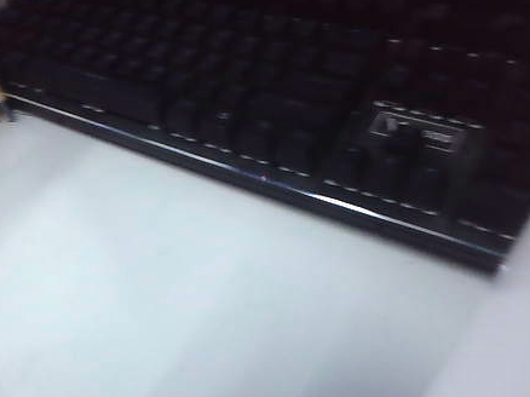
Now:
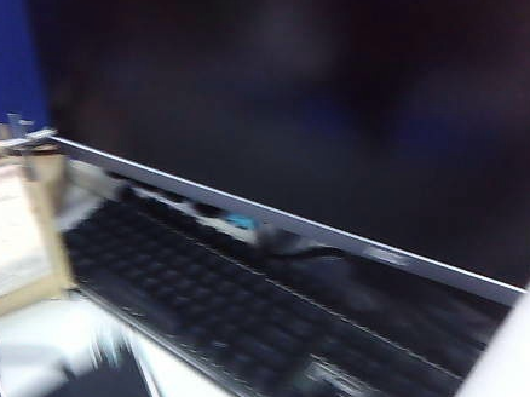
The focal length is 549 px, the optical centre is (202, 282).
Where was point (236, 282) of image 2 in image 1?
[236, 29]
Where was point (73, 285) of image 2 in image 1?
[6, 94]
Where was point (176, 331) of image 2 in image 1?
[157, 116]
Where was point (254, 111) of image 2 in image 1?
out of view
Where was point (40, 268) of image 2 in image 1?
out of view
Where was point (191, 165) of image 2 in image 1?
out of view
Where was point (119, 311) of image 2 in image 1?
[75, 114]
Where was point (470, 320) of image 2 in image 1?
out of view
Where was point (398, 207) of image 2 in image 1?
out of view
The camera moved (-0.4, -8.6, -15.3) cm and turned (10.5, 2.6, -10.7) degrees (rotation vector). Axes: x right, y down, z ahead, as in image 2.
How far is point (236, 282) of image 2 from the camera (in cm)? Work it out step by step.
Same point in image 1: (236, 29)
Lens distortion: small
Without the rotation = (236, 29) rotated by (-10.5, -2.6, 10.7) degrees = (244, 150)
Parallax in y = 150 - 282 = -132 px
Pixels from centre = 150 - 282 = -132 px
Depth = (focal length * move down - pixels from centre * move ahead) / parallax = (549 * (-8.6) - (-132) * (-15.3)) / (-132) = (-4721.4 - 2019.6) / (-132) = -6741 / (-132) = 51.1 cm
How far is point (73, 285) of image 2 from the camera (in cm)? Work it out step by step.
Same point in image 1: (6, 94)
Lens distortion: small
Without the rotation = (6, 94) rotated by (-10.5, -2.6, 10.7) degrees = (16, 165)
Parallax in y = 165 - 285 = -120 px
Pixels from centre = 165 - 282 = -117 px
Depth = (focal length * move down - pixels from centre * move ahead) / parallax = (549 * (-8.6) - (-117) * (-15.3)) / (-120) = (-4721.4 - 1790.1) / (-120) = -6511.5 / (-120) = 54.3 cm
